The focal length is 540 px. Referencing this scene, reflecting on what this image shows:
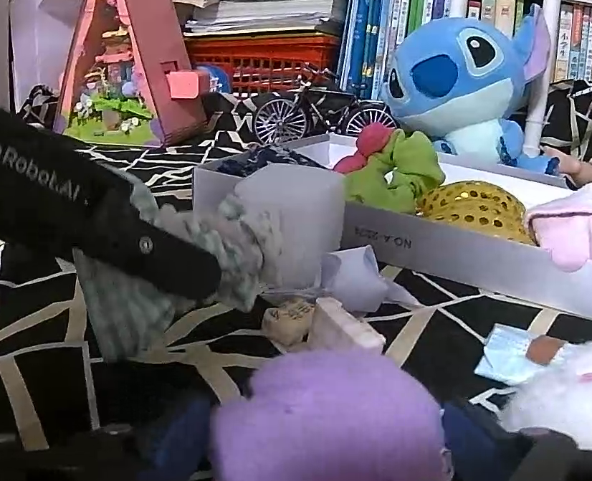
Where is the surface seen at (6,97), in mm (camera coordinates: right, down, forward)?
(-415, -210, 667)

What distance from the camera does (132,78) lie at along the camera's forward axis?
631 millimetres

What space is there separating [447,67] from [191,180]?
264 millimetres

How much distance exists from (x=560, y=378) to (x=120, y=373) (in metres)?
0.173

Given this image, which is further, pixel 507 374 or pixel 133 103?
pixel 133 103

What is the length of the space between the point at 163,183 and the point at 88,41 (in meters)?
0.301

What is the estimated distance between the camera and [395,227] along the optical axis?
0.319 metres

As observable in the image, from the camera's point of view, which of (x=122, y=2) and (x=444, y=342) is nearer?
(x=444, y=342)

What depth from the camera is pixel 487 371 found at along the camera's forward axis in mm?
216

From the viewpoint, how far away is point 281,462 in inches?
5.02

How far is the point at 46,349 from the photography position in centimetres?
22.4

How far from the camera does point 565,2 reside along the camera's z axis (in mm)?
544

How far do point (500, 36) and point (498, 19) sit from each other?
12.7 cm

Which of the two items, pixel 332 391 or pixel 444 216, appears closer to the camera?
pixel 332 391

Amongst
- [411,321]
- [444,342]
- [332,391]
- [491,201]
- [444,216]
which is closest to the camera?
[332,391]

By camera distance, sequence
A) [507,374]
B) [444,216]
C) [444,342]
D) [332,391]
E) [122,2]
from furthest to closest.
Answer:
[122,2]
[444,216]
[444,342]
[507,374]
[332,391]

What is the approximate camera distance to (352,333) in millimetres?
203

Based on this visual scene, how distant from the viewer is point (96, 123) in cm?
65.3

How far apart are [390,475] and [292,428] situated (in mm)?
29

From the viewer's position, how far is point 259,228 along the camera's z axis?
8.83 inches

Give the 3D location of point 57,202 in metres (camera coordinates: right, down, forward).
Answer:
(-0.061, -0.010, 0.127)

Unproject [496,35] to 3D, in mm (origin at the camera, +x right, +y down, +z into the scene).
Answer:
(198, -210, 485)

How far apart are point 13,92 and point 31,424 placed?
658 millimetres
